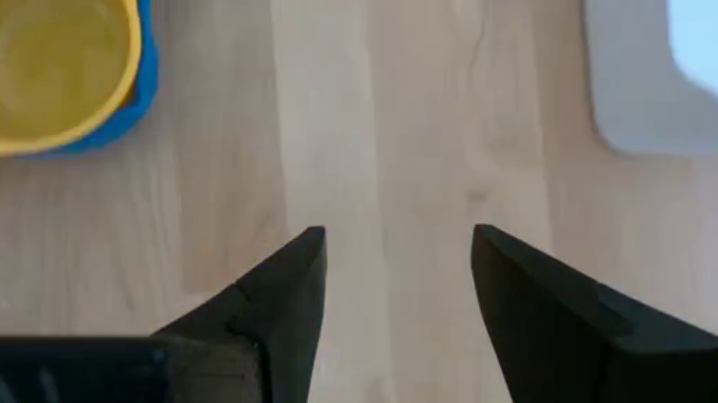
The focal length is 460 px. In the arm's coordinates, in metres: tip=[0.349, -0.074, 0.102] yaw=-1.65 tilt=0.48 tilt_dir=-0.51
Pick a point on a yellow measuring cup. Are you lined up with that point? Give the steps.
Yellow measuring cup: at (21, 45)
Going straight down, the gripper lands at: (328, 222)
Gap right in the picture ≈ -0.126 m
Gap up in the picture ≈ 0.071 m
Picture right, in the arm's axes = (cos(yaw), sin(yaw)) = (cos(-1.65), sin(-1.65)) = (-0.079, -0.997)
Picture up, in the arm's axes = (-sin(yaw), cos(yaw)) = (0.997, -0.079)
Move = gap right * picture right + gap up * picture up = -0.126 * (-0.079, -0.997) + 0.071 * (0.997, -0.079) = (0.081, 0.120) m
New position = tip + move = (0.349, -0.074) + (0.081, 0.120) = (0.430, 0.046) m
Distance to move = sqrt(0.081^2 + 0.120^2) = 0.145 m
Lined up (within 0.02 m)? 0.145 >= 0.02, so no
